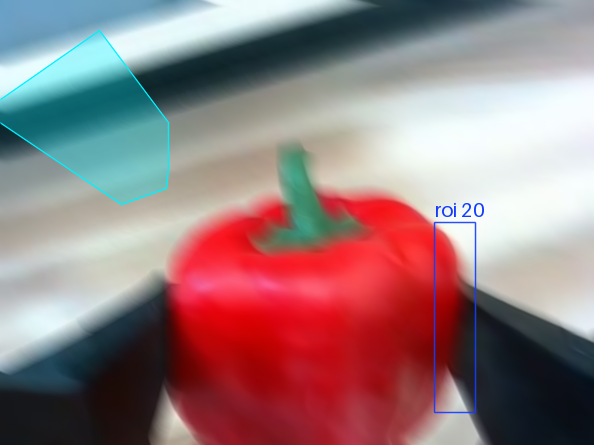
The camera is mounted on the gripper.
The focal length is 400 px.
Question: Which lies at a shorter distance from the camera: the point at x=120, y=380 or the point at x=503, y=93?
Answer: point at x=120, y=380

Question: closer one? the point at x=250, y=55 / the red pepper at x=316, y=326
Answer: red pepper at x=316, y=326

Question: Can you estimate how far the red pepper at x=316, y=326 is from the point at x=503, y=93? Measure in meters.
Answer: 0.190

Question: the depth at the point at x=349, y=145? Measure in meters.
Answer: 0.211

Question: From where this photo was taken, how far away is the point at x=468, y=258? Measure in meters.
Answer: 0.232

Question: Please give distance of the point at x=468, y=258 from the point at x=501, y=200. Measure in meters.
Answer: 0.037

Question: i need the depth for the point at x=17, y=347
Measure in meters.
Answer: 0.224

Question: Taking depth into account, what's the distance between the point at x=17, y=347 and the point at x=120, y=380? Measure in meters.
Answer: 0.212

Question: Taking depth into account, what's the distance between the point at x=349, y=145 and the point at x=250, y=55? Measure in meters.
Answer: 0.067

